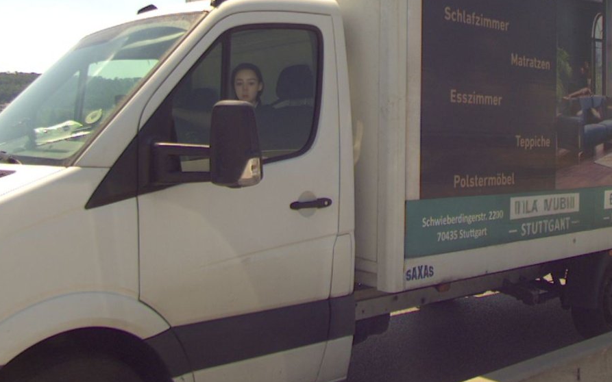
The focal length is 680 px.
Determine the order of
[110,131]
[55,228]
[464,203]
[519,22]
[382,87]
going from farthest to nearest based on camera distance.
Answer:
[110,131]
[519,22]
[464,203]
[382,87]
[55,228]

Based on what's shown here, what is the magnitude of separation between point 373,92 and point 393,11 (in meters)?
0.50

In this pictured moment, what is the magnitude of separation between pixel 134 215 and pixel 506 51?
2.42 metres

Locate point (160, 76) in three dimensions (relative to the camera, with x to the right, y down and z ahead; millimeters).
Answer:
(-997, -755, 4642)

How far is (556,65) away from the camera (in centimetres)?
440

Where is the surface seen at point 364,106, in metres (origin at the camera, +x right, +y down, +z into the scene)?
(0.33, -0.45, 3.75)

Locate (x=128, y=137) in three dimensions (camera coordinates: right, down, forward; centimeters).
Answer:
(-92, -27, 355)

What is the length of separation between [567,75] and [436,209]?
1501 mm

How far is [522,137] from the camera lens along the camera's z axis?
4.19m

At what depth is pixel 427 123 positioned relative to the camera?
3.84 metres

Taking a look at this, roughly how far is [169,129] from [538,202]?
2.40 metres

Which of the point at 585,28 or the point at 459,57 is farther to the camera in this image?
the point at 585,28

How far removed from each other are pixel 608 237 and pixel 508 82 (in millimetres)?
1613

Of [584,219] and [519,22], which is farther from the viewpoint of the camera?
[584,219]

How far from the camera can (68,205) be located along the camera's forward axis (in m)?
2.93

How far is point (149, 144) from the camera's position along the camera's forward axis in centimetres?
331

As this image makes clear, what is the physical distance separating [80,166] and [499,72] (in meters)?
2.43

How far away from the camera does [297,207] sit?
328cm

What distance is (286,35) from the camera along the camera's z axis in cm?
337

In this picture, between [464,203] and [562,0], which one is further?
[562,0]

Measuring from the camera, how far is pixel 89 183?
3088mm

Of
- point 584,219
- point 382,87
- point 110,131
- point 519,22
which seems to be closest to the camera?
point 382,87

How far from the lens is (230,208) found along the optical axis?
10.1 ft
